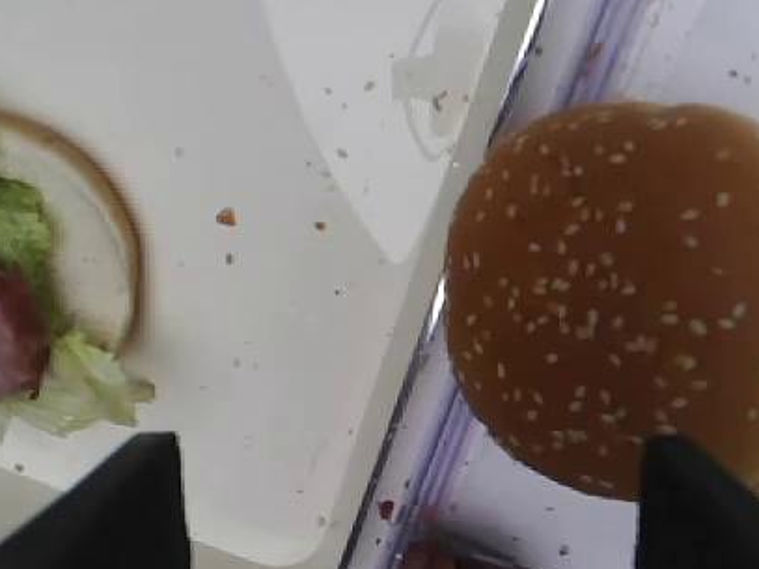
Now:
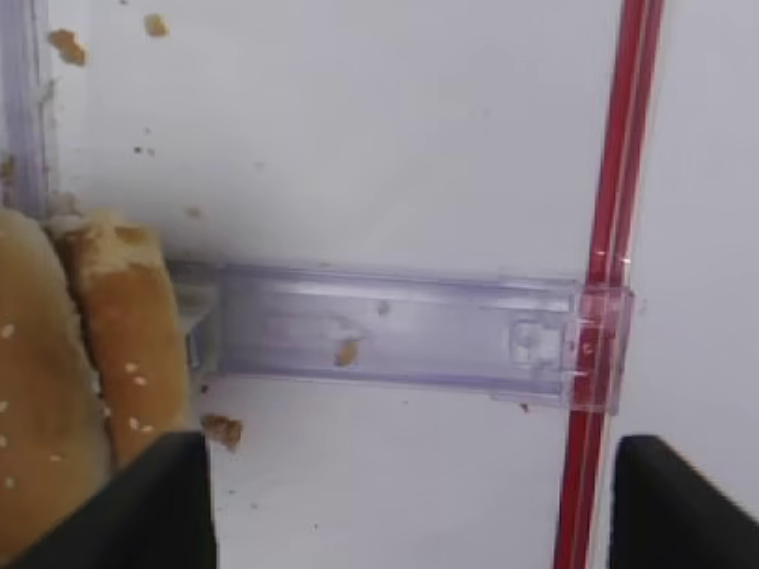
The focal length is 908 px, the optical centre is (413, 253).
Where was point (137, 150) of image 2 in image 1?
[732, 73]
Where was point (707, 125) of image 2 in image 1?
out of view
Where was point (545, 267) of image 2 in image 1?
out of view
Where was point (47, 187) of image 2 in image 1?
[617, 85]
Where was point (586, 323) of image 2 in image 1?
out of view
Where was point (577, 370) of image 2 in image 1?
out of view
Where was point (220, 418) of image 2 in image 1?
hidden
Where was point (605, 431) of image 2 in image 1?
out of view
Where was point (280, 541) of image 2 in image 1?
hidden
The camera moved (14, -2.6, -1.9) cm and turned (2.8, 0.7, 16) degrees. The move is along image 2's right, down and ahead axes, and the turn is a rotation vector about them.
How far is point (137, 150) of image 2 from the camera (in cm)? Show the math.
In image 1: (732, 73)
Lens distortion: small
Corrected for the turn = (732, 73) rotated by (-2.8, -0.7, -16) degrees = (662, 41)
Disparity in x = 662 - 137 = 525 px
Pixels from centre = 662 - 413 = 249 px
Depth = (focal length * move right - pixels from centre * move ahead) / disparity = (908 * 14 - 249 * (-1.9)) / 525 = (12712 - (-473.1)) / 525 = 13185.1 / 525 = 25.1 cm
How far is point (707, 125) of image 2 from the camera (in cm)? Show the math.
In image 1: out of view, so can't triangulate
Depth ≈ 24.2 cm
